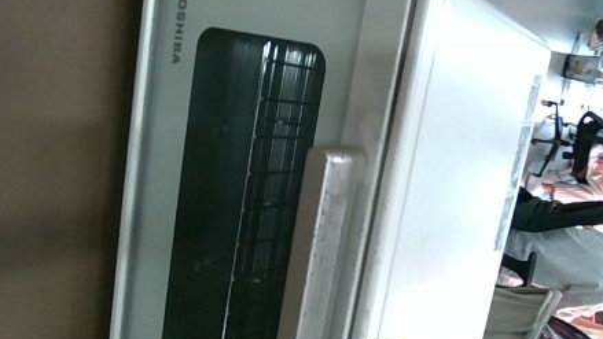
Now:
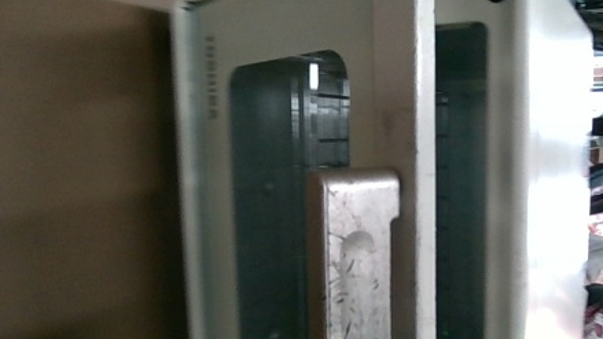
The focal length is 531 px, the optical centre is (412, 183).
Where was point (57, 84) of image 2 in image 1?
[31, 2]
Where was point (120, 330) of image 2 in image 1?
[57, 226]
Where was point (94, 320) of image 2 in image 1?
[34, 213]
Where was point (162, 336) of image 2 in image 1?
[98, 241]
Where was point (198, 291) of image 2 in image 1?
[130, 208]
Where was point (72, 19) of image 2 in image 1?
out of view
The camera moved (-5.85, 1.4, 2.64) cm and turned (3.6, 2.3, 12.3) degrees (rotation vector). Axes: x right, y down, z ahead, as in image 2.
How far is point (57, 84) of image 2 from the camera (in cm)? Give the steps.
Same point in image 1: (31, 2)
Lens distortion: small
With the camera's turn undone = (31, 2) rotated by (-3.6, -2.3, -12.3) degrees = (-23, 121)
Disparity in x = -23 - 57 = -80 px
Pixels from centre = -23 - 412 = -435 px
Depth = (focal length * move right - pixels from centre * move ahead) / disparity = (531 * (-5.85) - (-435) * 2.64) / (-80) = (-3106.35 - (-1148.4)) / (-80) = -1957.95 / (-80) = 24.5 cm
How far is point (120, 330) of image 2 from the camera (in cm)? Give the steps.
Same point in image 1: (57, 226)
Lens distortion: small
With the camera's turn undone = (57, 226) rotated by (-3.6, -2.3, -12.3) degrees = (43, 342)
Disparity in x = 43 - 120 = -77 px
Pixels from centre = 43 - 412 = -369 px
Depth = (focal length * move right - pixels from centre * move ahead) / disparity = (531 * (-5.85) - (-369) * 2.64) / (-77) = (-3106.35 - (-974.16)) / (-77) = -2132.19 / (-77) = 27.7 cm
